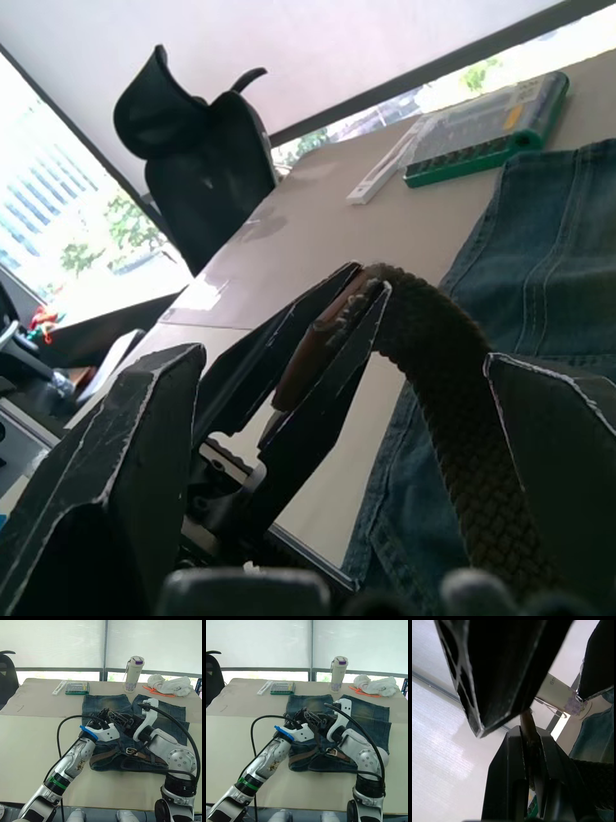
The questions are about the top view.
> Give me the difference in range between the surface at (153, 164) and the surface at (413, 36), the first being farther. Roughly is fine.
36 centimetres
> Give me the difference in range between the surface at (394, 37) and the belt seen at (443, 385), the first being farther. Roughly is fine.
66 centimetres
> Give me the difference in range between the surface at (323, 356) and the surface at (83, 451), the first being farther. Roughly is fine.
5 centimetres
